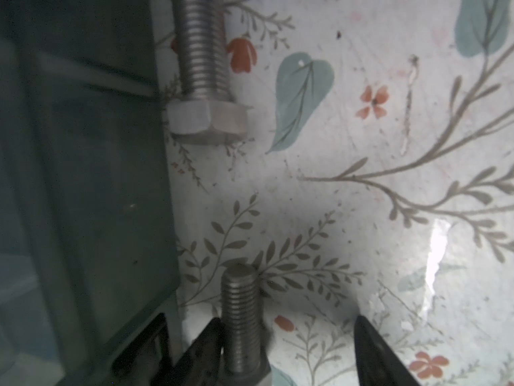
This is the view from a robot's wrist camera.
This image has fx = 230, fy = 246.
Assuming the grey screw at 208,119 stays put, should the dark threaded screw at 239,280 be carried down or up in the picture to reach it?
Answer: up
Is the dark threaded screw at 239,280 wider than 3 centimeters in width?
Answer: No
